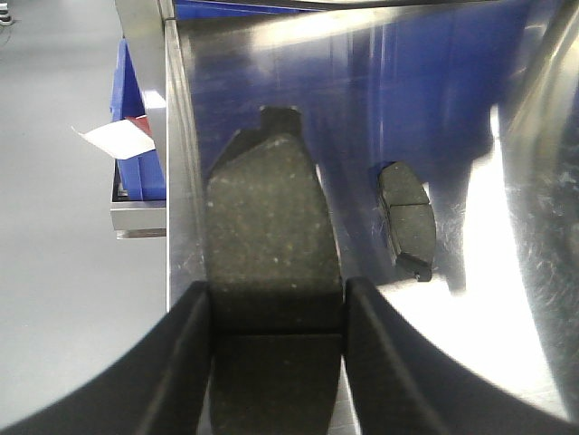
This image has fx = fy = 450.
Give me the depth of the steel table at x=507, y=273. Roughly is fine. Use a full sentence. The steel table at x=507, y=273 sits 33 cm from the camera.
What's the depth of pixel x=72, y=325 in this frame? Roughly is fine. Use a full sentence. Pixel x=72, y=325 lies at roughly 111 cm from the camera.
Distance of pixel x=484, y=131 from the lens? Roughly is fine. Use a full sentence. Relative to the camera, pixel x=484, y=131 sits at a depth of 43 cm.
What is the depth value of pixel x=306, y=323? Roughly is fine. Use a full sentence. The estimated depth of pixel x=306, y=323 from the camera is 11 cm.
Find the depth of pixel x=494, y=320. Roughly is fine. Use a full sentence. Judging by eye, pixel x=494, y=320 is 31 cm from the camera.
